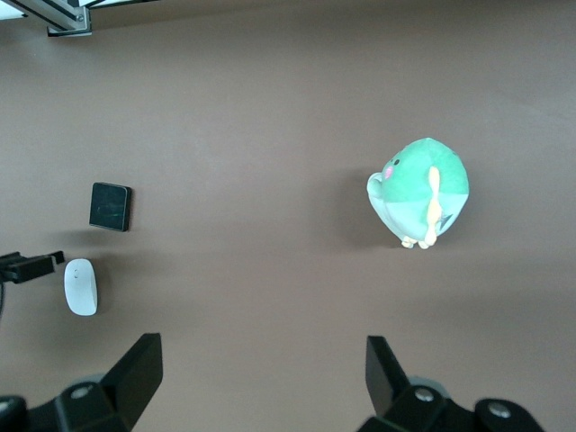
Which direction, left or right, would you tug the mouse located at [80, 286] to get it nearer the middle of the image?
Right

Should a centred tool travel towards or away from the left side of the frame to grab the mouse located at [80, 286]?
Towards

